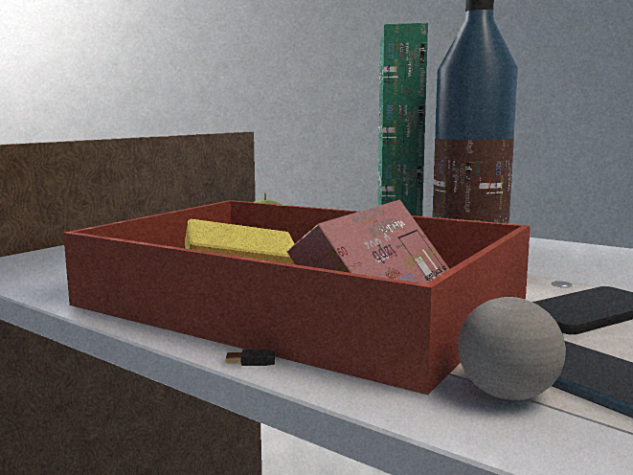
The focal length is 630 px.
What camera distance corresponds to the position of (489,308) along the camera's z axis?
0.411 metres

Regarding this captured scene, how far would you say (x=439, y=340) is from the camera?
1.430 feet

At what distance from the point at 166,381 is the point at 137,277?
0.106 meters

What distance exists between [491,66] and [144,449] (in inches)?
34.51

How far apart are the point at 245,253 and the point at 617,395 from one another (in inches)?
13.69

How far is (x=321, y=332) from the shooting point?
46.5 cm

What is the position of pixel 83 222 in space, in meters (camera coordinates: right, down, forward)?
(-0.367, -0.023, 0.972)

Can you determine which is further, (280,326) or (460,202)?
(460,202)

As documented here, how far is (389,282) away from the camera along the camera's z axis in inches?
16.87

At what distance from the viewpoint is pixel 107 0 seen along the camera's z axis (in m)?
2.665

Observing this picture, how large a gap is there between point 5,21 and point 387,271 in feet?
8.240

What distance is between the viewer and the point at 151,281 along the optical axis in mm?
552

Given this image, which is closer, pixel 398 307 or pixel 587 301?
pixel 398 307

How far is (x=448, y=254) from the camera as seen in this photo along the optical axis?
2.206 ft

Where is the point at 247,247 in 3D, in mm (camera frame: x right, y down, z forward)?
(-69, 10, 629)

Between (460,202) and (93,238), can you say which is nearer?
(93,238)

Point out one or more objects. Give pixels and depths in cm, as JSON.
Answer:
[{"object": "ball", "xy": [511, 349], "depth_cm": 39.0}, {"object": "bottle", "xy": [475, 121], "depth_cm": 69.7}, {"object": "phone", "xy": [630, 387], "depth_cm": 42.3}]

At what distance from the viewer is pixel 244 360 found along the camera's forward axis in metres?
0.475
